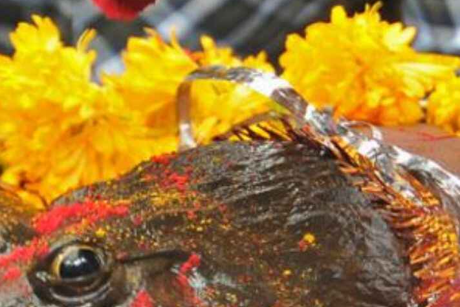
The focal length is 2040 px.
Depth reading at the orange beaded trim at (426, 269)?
0.466 m
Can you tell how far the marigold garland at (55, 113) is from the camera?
0.546 m
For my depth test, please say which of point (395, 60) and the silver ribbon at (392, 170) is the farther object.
Point (395, 60)
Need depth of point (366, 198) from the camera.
0.471 m
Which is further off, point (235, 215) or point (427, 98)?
Point (427, 98)
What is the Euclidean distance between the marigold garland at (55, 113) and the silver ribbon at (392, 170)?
0.108 m
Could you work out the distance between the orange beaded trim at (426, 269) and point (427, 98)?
0.114 m
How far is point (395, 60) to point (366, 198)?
0.097 m
